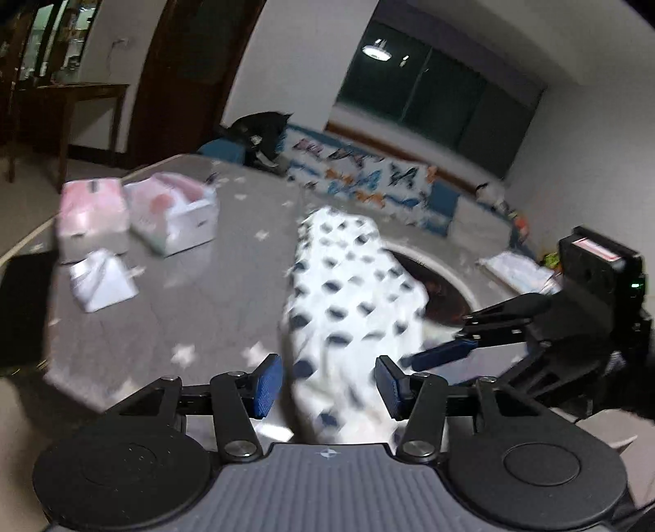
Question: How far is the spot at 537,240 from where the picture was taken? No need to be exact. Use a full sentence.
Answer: Looking through the camera, the spot at 537,240 is about 2.2 metres away.

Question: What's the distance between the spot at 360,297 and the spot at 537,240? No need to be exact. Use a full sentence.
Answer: From the spot at 360,297 to the spot at 537,240 it is 2.6 metres.

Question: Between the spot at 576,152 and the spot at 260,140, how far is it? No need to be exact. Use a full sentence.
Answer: A straight line from the spot at 260,140 to the spot at 576,152 would be 2.6 metres long.

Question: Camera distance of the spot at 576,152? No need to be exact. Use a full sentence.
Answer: The estimated depth of the spot at 576,152 from the camera is 1.8 metres.

